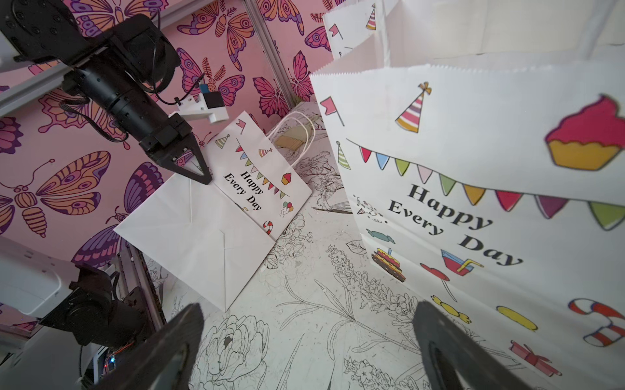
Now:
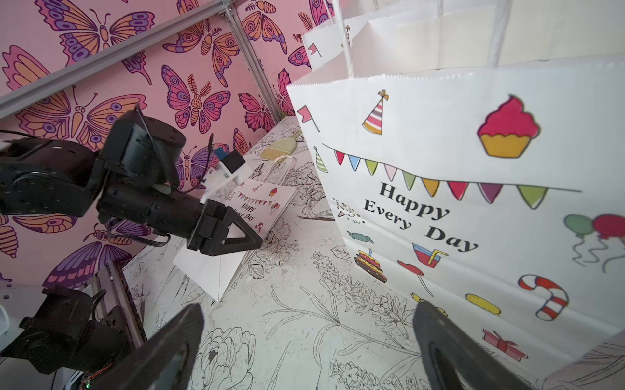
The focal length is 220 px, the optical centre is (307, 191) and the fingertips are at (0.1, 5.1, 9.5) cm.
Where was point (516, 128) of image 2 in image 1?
[601, 136]
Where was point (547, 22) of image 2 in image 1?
out of view
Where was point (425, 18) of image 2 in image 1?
out of view
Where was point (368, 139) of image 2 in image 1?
[401, 137]
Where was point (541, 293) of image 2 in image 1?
[597, 319]
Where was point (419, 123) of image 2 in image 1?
[468, 122]
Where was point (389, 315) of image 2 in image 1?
[406, 315]
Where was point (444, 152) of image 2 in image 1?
[496, 158]
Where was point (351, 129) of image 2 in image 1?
[381, 125]
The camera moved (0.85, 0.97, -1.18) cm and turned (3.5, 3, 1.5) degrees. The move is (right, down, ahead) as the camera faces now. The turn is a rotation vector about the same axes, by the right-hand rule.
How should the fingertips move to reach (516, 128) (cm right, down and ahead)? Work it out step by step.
Same point in image 1: (601, 136)
Lens distortion: small
With the camera's turn undone = (601, 136) rotated by (-3.5, -3, -1.5) degrees = (566, 146)
Parallax in x = 566 − 516 = 50 px
Pixels from centre = 566 − 307 = 259 px
Depth = (focal length × move right − pixels from centre × move ahead) / parallax = (220 × 0.85 − 259 × (-1.18)) / 50 = (187 − (-305.62)) / 50 = 492.62 / 50 = 9.9 cm
Right of the camera ≈ 9.4 cm
Down from the camera ≈ -2.6 cm
From the fingertips = (right, down, depth) − fingertips = (9.4, -2.6, 9.9) − (0.1, 5.1, 9.5) = (9.3, -7.7, 0.4) cm
Between the fingers? no
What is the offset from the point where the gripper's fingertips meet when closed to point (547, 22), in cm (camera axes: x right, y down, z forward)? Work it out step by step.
Same point in image 1: out of view, so can't triangulate
Depth by eye ≈ 15.3 cm
Right of the camera ≈ 16.8 cm
Down from the camera ≈ -11.0 cm
From the fingertips = (right, down, depth) − fingertips = (16.8, -11.0, 15.3) − (0.1, 5.1, 9.5) = (16.7, -16.1, 5.8) cm
Between the fingers? no
